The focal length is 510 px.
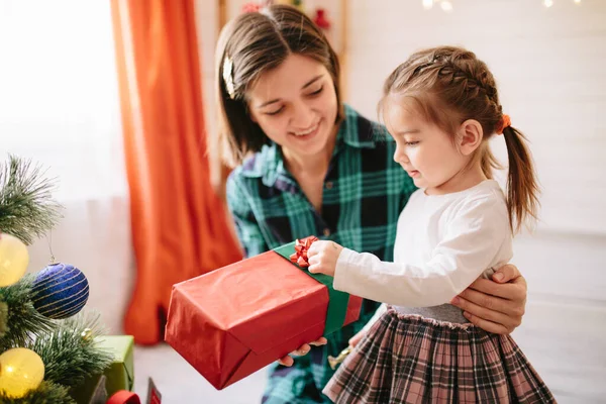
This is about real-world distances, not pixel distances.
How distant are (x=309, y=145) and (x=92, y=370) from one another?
0.67 m

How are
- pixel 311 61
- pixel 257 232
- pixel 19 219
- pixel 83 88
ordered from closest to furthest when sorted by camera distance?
pixel 19 219 < pixel 311 61 < pixel 257 232 < pixel 83 88

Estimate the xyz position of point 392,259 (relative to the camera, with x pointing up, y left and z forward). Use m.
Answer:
(-0.16, -0.25, 1.43)

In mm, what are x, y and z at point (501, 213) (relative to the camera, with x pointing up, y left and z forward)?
(-21, -361, 927)

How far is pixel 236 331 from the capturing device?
805 mm

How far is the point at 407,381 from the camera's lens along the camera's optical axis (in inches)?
36.4

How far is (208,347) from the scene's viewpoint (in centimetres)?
83

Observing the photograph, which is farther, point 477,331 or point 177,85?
point 177,85

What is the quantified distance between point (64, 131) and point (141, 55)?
392 mm

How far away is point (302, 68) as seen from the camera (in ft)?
3.81

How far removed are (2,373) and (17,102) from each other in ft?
3.77

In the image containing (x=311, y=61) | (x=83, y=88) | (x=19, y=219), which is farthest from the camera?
(x=83, y=88)

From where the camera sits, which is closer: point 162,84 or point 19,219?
point 19,219

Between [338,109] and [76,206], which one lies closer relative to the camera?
[338,109]

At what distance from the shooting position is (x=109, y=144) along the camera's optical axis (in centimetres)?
189

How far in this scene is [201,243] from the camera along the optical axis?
7.04ft

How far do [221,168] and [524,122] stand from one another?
1.26 m

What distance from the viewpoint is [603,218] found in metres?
1.66

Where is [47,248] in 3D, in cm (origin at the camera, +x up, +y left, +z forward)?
(-16, 86, 172)

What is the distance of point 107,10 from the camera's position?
1787 mm

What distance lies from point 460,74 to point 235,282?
0.55 meters

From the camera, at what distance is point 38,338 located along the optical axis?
36.9 inches

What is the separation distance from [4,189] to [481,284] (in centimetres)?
86
